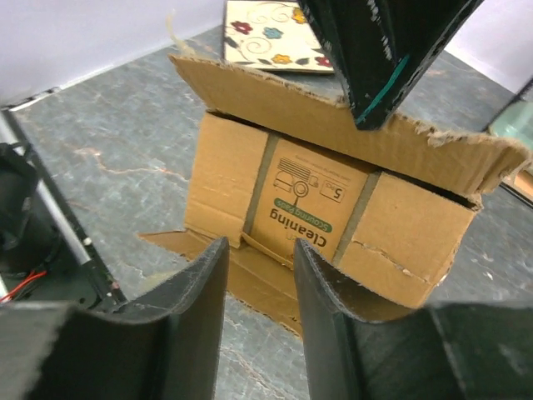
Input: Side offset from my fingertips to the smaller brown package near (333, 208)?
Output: 5.1cm to the right.
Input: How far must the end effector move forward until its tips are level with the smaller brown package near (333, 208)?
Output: About 6.3cm, forward only.
